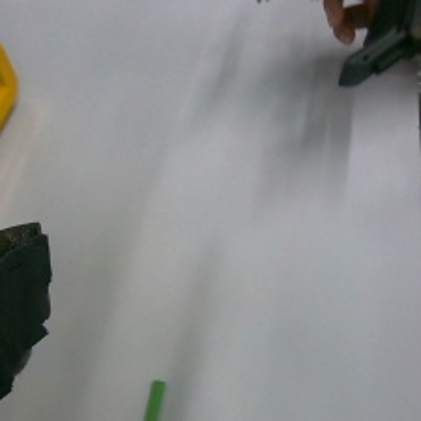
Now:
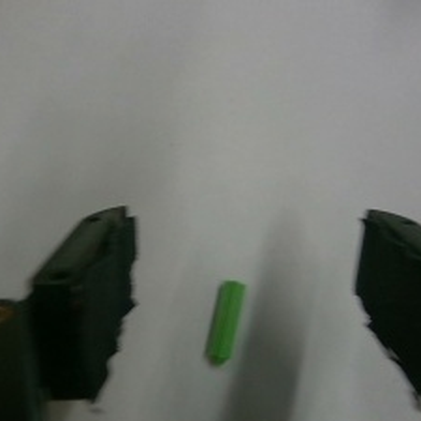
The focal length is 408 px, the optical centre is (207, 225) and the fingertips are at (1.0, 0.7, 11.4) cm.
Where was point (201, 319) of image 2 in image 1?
[141, 402]
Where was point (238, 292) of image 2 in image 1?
[162, 386]
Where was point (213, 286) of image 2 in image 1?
[148, 382]
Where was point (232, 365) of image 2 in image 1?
out of view
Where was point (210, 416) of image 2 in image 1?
out of view
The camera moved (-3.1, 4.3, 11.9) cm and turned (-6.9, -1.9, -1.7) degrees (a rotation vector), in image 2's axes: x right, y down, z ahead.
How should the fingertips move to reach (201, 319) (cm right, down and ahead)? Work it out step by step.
In image 1: (141, 402)
Lens distortion: small
Corrected for the turn = (141, 402) rotated by (6.9, 1.9, 1.7) degrees = (153, 344)
Shift in x = 153 - 201 = -48 px
Pixels from centre = 153 - 207 = -54 px
Depth = (focal length * move right - pixels from centre * move ahead) / shift = (408 * (-3.1) - (-54) * 11.9) / (-48) = (-1264.8 - (-642.6)) / (-48) = -622.2 / (-48) = 13.0 cm
Right of the camera = (x - centre x) * depth / focal length = (201 - 207) * 13.0 / 408 = -0.2 cm
Down from the camera = (y - centre y) * depth / focal length = (319 - 225) * 13.0 / 408 = 3.0 cm
Offset = (right, down, depth) - fingertips = (-0.2, 3.0, 13.0) - (1.0, 0.7, 11.4) = (-1.2, 2.3, 1.6) cm
Would closing now pinch that exact spot? no
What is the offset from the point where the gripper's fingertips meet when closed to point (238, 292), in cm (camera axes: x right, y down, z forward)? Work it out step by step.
In image 1: (162, 386)
Lens distortion: small
Corrected for the turn = (162, 386) rotated by (6.9, 1.9, 1.7) degrees = (173, 330)
Shift in x = 173 - 238 = -65 px
Pixels from centre = 173 - 207 = -34 px
Depth = (focal length * move right - pixels from centre * move ahead) / shift = (408 * (-3.1) - (-34) * 11.9) / (-65) = (-1264.8 - (-404.6)) / (-65) = -860.2 / (-65) = 13.2 cm
Right of the camera = (x - centre x) * depth / focal length = (238 - 207) * 13.2 / 408 = 1.0 cm
Down from the camera = (y - centre y) * depth / focal length = (292 - 225) * 13.2 / 408 = 2.2 cm
Offset = (right, down, depth) - fingertips = (1.0, 2.2, 13.2) - (1.0, 0.7, 11.4) = (0.0, 1.5, 1.8) cm
Would closing now pinch that exact spot? no
